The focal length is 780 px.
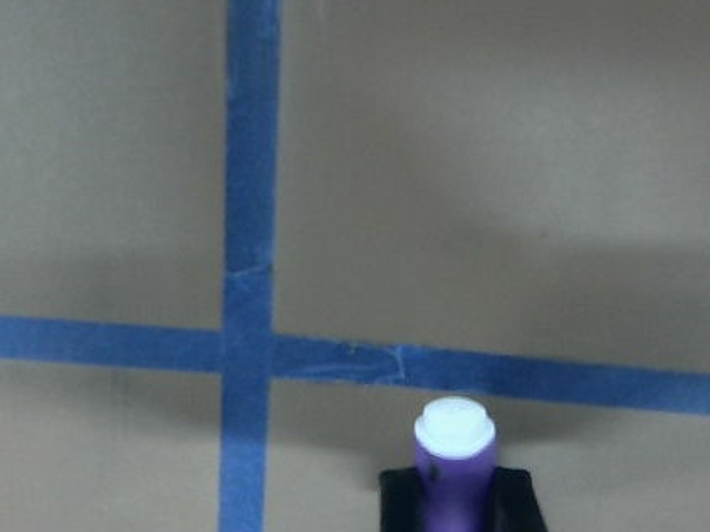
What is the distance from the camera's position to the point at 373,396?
16.7 centimetres

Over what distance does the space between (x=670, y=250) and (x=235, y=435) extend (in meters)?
0.099

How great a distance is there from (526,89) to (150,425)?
10.6 cm

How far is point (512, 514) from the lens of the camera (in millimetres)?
134

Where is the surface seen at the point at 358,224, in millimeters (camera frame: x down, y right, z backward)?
(-8, 1, -155)

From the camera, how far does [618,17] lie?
5.45 inches

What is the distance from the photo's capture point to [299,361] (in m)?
0.165

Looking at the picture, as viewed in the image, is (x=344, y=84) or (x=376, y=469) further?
(x=376, y=469)

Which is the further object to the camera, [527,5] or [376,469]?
[376,469]

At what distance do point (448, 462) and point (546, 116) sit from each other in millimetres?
67

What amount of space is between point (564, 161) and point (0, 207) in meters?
0.112

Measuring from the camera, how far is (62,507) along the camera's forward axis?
0.181 meters

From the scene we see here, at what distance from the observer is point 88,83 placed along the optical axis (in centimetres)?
14.9

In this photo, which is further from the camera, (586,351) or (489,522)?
(586,351)

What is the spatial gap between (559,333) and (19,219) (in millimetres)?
112

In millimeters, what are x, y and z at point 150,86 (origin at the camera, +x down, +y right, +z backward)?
(-34, -39, -148)

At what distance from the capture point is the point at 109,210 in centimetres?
15.7

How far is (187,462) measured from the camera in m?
0.175

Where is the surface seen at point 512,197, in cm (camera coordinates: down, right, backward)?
(-1.4, 3.1, -15.1)

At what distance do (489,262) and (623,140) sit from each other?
0.035 metres

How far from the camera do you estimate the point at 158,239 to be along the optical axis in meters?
0.158
